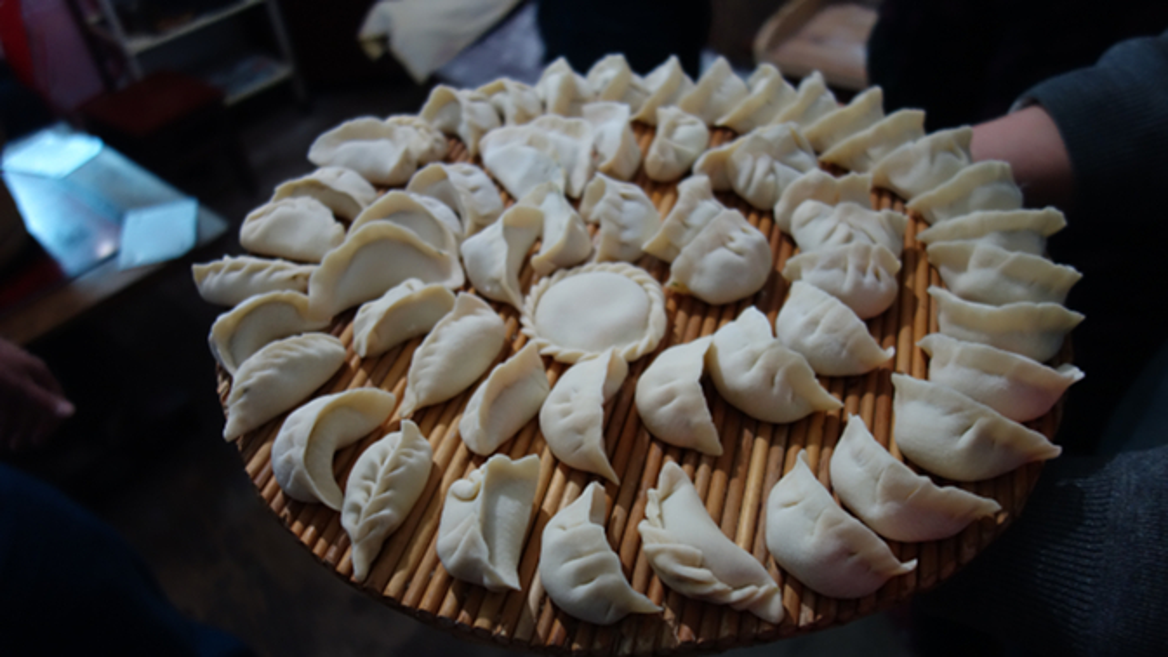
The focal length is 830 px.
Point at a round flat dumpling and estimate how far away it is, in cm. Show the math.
Location: (597, 311)
Opposite edges: (524, 318), (664, 306)
Apparent size = √((664 − 524)² + (318 − 306)²) = 141 px
Actual size ≈ 7.6 cm
Distance from the camera = focal length × actual size ÷ apparent size = 830 × 7.6 ÷ 141 = 44.7 cm
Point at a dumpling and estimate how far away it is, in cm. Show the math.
Location: (960, 433)
Opposite edges: (892, 409), (1052, 457)
Apparent size = √((1052 − 892)² + (457 − 409)²) = 167 px
Actual size ≈ 7.5 cm
Distance from the camera = focal length × actual size ÷ apparent size = 830 × 7.5 ÷ 167 = 37.3 cm
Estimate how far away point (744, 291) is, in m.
0.460
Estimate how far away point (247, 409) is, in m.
0.410
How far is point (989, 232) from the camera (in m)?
0.460
